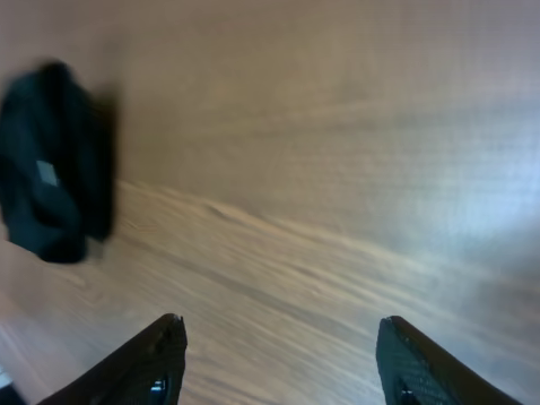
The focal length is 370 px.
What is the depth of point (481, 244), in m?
0.245
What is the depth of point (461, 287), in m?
0.251
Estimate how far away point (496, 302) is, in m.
0.238
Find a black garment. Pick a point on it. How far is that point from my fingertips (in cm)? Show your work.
Where the fingertips would meet: pixel (279, 334), depth ≈ 9.5 cm
Black garment: pixel (51, 138), depth ≈ 42.9 cm
Ahead = object depth − fingertip depth = 42.9 − 9.5 = 33.4 cm
Right of the fingertips ≈ -26.9 cm
Down from the fingertips ≈ -10.7 cm
Distance = √(ahead² + right² + down²) = √(33.4² + (-26.9)² + (-10.7)²) = 44.2 cm
